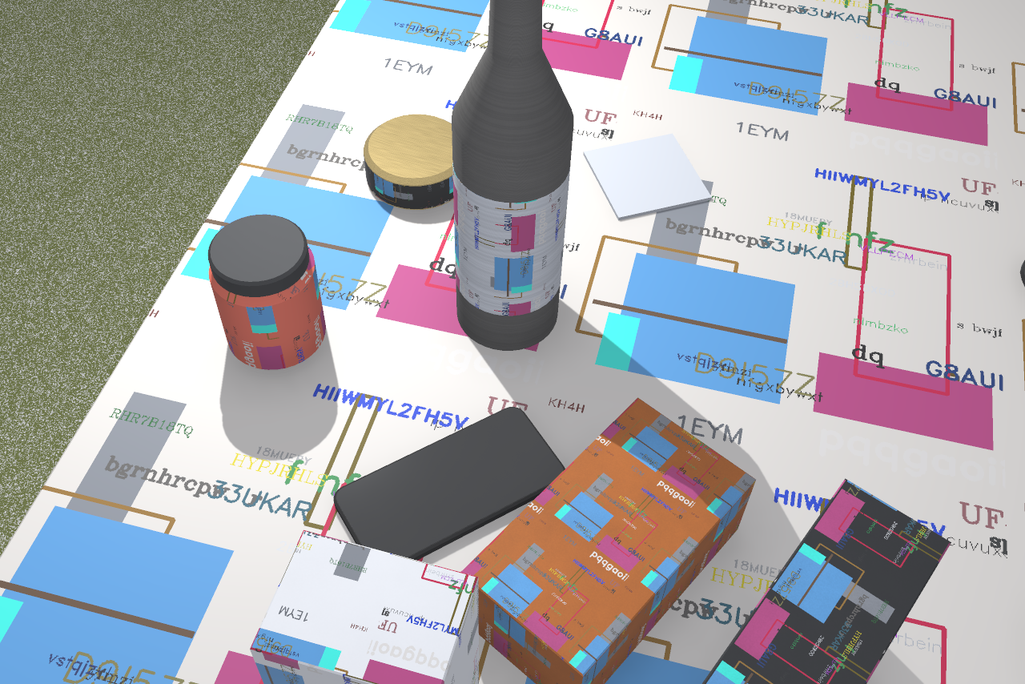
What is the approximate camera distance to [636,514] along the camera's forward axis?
0.651 meters

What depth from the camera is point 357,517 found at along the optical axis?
0.709m

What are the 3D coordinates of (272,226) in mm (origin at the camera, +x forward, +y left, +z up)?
(748, 163, 79)

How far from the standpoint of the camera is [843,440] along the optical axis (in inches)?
30.06

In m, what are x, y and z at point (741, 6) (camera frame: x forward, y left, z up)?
(1.078, -0.224, 0.328)

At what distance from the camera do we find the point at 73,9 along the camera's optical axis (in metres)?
2.321

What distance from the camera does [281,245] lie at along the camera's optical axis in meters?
0.738

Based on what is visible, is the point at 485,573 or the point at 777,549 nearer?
the point at 485,573

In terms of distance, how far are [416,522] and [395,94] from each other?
17.22 inches

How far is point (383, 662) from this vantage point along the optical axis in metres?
0.491

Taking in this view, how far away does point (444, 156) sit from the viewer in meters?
0.883

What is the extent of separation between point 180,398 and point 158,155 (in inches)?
54.97

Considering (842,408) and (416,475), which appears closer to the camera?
(416,475)

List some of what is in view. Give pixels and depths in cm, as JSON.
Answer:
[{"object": "phone", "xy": [449, 486], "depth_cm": 72.4}, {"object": "can", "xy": [411, 162], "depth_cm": 87.8}]

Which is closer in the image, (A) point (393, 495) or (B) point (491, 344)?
(A) point (393, 495)

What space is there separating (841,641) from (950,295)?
1.398 feet

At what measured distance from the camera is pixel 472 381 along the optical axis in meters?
0.788

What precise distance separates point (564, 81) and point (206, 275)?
372mm
